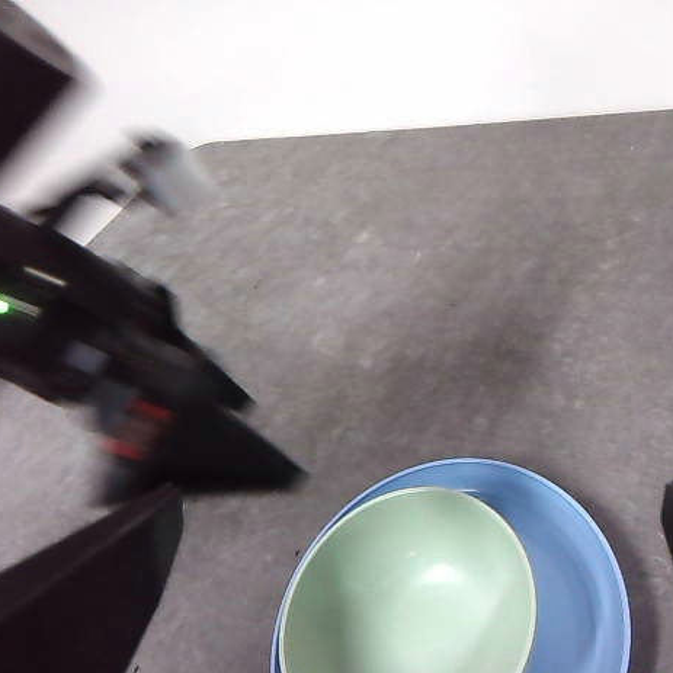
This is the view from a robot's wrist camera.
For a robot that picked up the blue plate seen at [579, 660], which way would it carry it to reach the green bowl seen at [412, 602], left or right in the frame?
left
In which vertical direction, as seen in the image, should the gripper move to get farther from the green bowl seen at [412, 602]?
up
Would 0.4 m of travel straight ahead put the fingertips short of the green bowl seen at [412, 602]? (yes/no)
no
